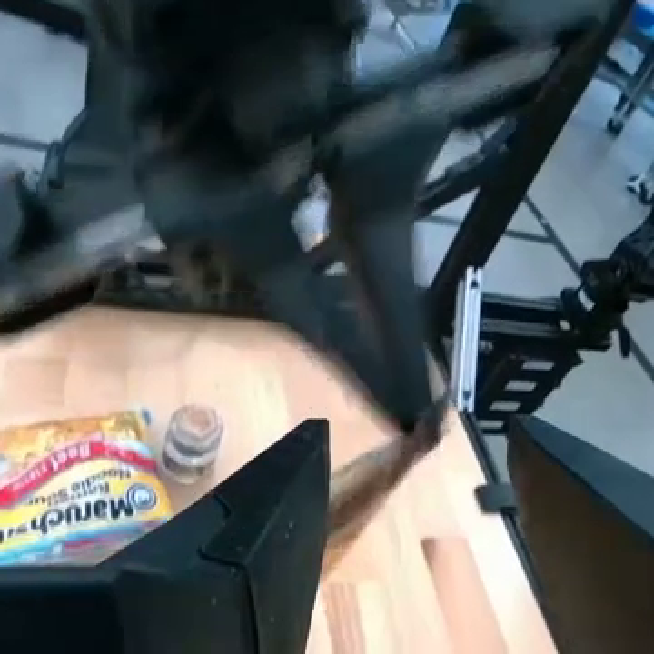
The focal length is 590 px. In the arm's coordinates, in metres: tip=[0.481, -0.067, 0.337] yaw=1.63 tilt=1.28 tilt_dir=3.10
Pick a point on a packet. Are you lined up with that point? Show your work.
Packet: pixel (59, 491)
Spot straight below the gripper: below the picture
Error right in the picture ≈ -0.122 m
Error up in the picture ≈ 0.160 m
Picture right, in the arm's axes = (cos(yaw), sin(yaw)) = (cos(1.63), sin(1.63)) = (-0.059, 0.998)
Picture up, in the arm's axes = (-sin(yaw), cos(yaw)) = (-0.998, -0.059)
Move = error right × picture right + error up × picture up = -0.122 × (-0.059, 0.998) + 0.160 × (-0.998, -0.059) = (-0.152, -0.131) m
Goal = tip + move = (0.481, -0.067) + (-0.152, -0.131) = (0.329, -0.198) m
Distance to move = √((-0.152)² + (-0.131)²) = 0.201 m
Lined up (within 0.02 m)? 0.201 ≥ 0.02, so no
